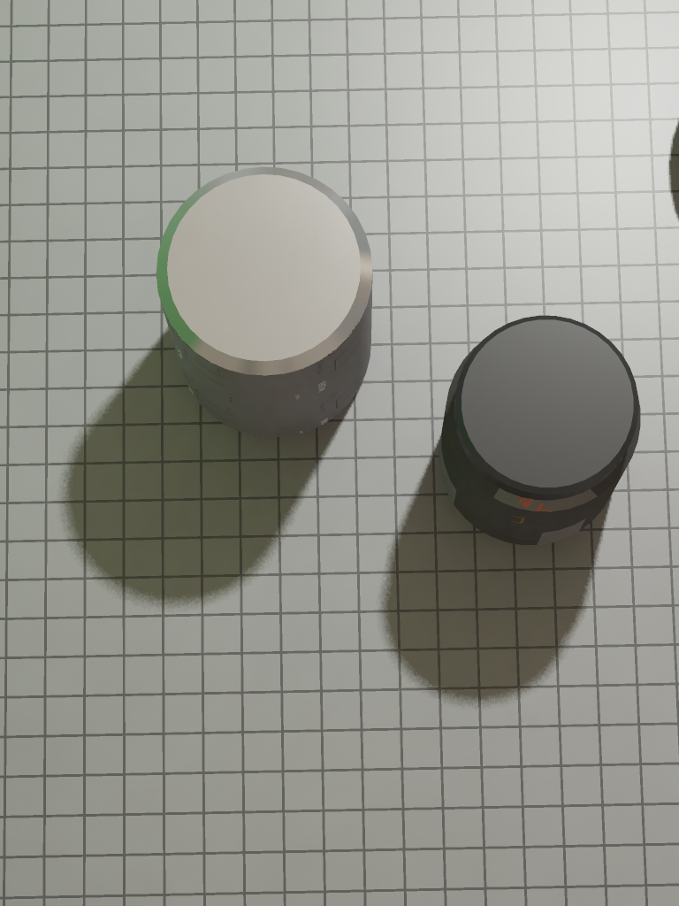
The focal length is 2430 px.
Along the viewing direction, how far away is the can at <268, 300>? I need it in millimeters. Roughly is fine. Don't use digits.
eight hundred twenty-four millimetres

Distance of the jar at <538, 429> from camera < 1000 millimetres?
yes

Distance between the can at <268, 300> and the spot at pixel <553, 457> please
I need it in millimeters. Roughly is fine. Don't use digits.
one hundred eleven millimetres

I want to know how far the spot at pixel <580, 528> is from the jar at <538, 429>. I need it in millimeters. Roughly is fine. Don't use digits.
ninety millimetres

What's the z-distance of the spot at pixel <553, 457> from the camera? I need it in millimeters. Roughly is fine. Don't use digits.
eight hundred twenty-five millimetres

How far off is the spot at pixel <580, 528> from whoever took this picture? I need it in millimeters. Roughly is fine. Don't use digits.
nine hundred seven millimetres

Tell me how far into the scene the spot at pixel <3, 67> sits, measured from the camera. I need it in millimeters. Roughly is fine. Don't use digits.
nine hundred fifty-seven millimetres

